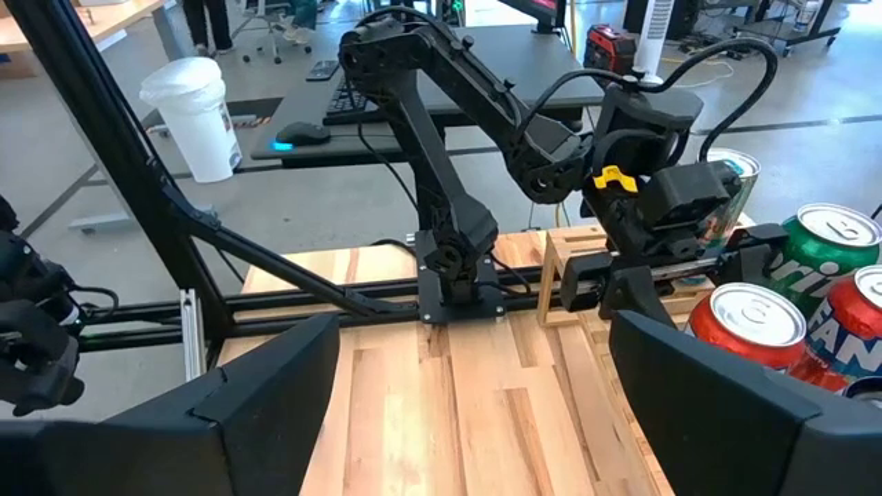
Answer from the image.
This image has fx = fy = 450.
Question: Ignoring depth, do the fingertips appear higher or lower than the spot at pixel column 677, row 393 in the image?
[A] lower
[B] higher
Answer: [B]

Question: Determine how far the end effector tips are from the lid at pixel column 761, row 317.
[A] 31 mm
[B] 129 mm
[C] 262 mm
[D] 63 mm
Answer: [C]

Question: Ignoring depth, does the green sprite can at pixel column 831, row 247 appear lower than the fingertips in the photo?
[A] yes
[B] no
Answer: [B]

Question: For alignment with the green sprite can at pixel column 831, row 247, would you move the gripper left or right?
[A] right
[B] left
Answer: [A]

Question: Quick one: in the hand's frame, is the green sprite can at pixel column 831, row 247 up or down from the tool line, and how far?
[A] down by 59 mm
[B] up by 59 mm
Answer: [A]

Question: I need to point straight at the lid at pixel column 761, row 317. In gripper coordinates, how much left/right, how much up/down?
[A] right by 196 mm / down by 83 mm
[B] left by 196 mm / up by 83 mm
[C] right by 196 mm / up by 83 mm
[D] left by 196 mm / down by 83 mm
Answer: [A]

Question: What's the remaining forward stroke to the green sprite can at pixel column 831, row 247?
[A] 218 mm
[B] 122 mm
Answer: [A]

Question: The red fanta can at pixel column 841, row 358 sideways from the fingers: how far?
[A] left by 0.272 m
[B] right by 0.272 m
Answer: [B]

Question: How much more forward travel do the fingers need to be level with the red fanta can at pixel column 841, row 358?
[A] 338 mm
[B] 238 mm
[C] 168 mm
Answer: [C]

